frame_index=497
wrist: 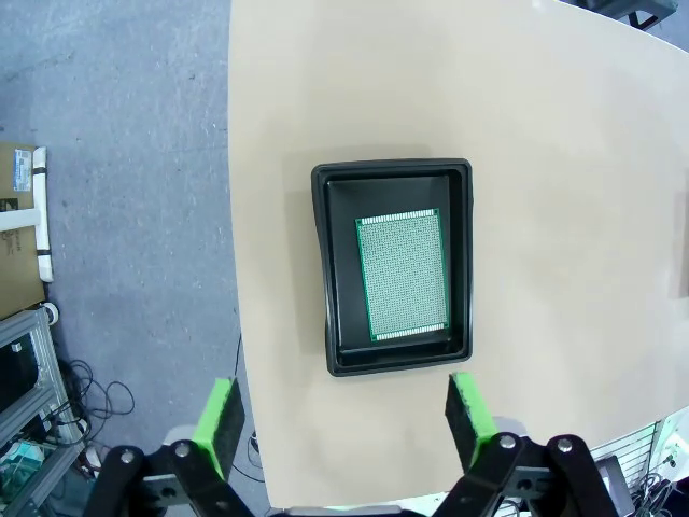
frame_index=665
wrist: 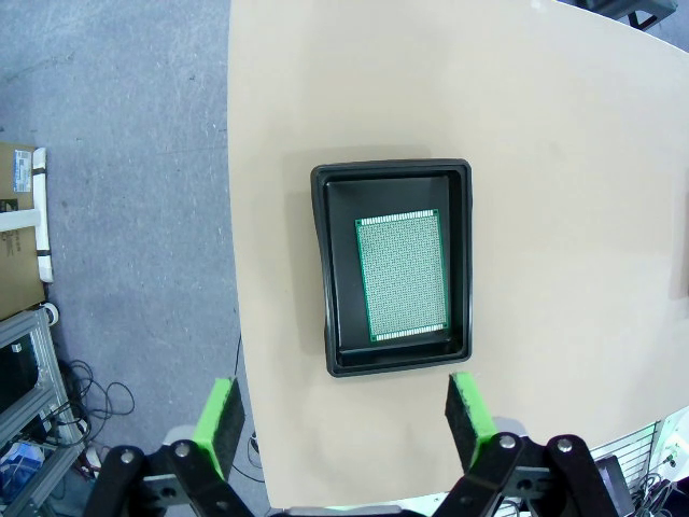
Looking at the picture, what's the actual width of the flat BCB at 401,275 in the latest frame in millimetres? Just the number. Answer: 78
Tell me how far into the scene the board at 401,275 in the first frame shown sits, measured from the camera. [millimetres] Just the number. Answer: 361
